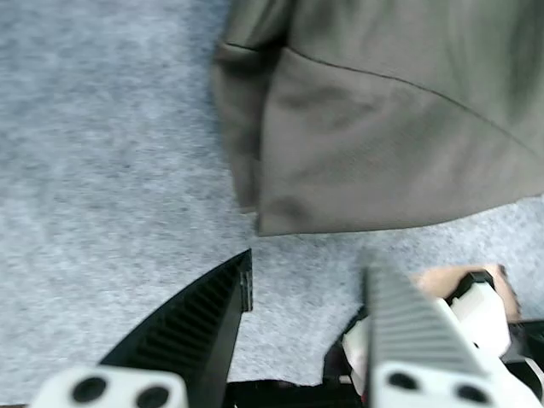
Find the depth of the spot at (152, 341).
86 mm.
Is the gap between the camera and the spot at (333, 141) smaller than 74 mm?
No.
how about the spot at (320, 36), is it farther than 80 mm from the camera
Yes.
Tell me how far into the scene the spot at (125, 273) sits, measured from the camera.
202 mm.
Determine whether the spot at (30, 220) is located at a distance greater than 300 mm from the camera.
No.
